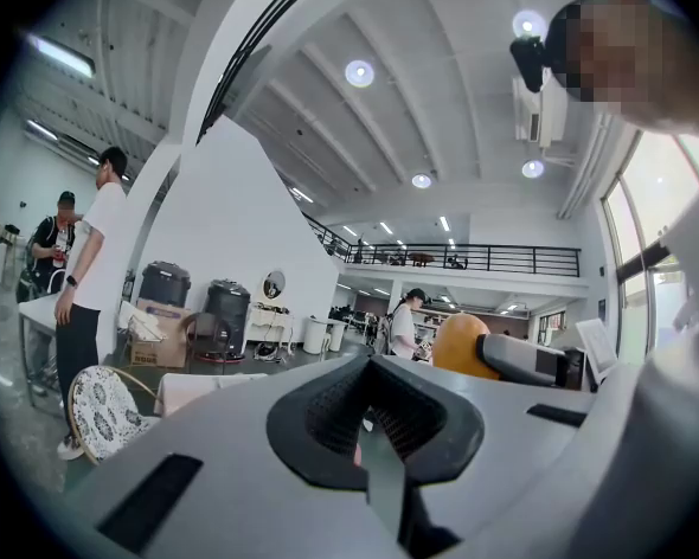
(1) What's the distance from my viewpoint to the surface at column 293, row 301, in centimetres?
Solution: 357.2 cm.
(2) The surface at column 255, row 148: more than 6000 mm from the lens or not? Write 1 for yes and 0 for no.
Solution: 0
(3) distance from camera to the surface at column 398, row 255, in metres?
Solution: 6.257 m.
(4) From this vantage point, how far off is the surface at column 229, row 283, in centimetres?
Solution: 216.6 cm.
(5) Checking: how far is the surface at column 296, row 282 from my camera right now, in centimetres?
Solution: 361.4 cm.
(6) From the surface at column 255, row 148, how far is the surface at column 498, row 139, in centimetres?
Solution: 566.1 cm.
